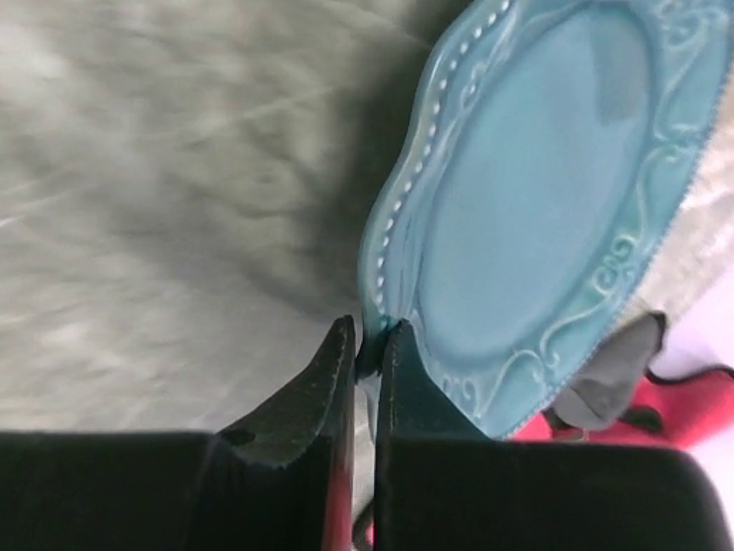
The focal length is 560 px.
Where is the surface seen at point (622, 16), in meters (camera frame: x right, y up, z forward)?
(0.087, 0.088, 0.183)

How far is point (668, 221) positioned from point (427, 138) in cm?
15.4

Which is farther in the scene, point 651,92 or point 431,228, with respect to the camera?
point 651,92

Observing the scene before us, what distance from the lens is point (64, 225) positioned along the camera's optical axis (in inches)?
5.06

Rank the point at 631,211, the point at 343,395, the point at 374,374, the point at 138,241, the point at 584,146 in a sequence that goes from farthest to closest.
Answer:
1. the point at 631,211
2. the point at 584,146
3. the point at 138,241
4. the point at 374,374
5. the point at 343,395

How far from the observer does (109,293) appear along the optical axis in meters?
0.144

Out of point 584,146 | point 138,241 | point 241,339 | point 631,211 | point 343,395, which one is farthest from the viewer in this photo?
point 631,211

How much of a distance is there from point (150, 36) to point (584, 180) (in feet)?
0.546

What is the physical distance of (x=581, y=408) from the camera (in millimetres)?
335

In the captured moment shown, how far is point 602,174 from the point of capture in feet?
0.729

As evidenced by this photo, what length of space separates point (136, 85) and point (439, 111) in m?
0.073

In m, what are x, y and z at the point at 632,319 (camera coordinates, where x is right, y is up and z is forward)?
(0.179, -0.030, 0.365)

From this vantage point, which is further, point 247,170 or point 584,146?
point 584,146

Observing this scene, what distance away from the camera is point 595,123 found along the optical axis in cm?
20.5

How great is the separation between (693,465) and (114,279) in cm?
13.8

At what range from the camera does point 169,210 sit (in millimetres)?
140

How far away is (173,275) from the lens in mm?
151

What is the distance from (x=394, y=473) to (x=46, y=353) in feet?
0.451

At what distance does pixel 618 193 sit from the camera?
23.2 cm

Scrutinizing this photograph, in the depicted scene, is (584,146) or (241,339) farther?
(584,146)

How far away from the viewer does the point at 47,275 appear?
132 millimetres

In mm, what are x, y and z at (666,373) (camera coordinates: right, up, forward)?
(245, -80, 442)

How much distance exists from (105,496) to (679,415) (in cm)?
45.0
